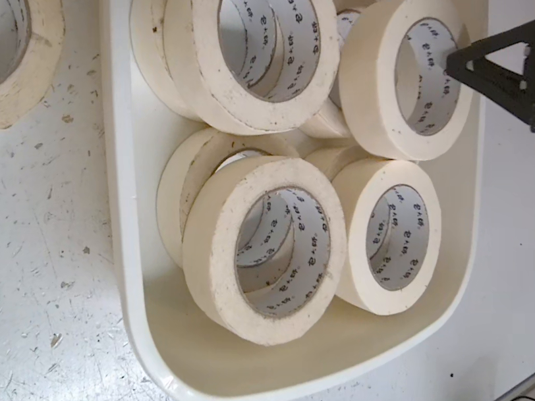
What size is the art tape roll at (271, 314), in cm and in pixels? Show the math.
Physical size ≈ 11.1 cm
Edges: (264, 157), (264, 344)
Size in the image = 344 − 157 = 187 px
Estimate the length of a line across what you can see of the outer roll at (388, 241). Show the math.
Physical size ≈ 11.4 cm
Edges: (385, 161), (391, 314)
Size in the image = √((391 − 385)² + (314 − 161)²) = 153 px
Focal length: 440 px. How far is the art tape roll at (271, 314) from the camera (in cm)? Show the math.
Depth = focal length × physical size ÷ size in the image = 440 × 11.1 ÷ 187 = 26.1 cm
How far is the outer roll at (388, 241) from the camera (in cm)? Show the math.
Depth = focal length × physical size ÷ size in the image = 440 × 11.4 ÷ 153 = 32.8 cm
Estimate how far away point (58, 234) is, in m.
0.278
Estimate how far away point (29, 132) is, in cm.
26.6
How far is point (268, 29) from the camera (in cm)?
32.4
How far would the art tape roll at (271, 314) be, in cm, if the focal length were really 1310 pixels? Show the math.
Depth = focal length × physical size ÷ size in the image = 1310 × 11.1 ÷ 187 = 77.8 cm
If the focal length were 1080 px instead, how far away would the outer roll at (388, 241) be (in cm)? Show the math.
Depth = focal length × physical size ÷ size in the image = 1080 × 11.4 ÷ 153 = 80.5 cm
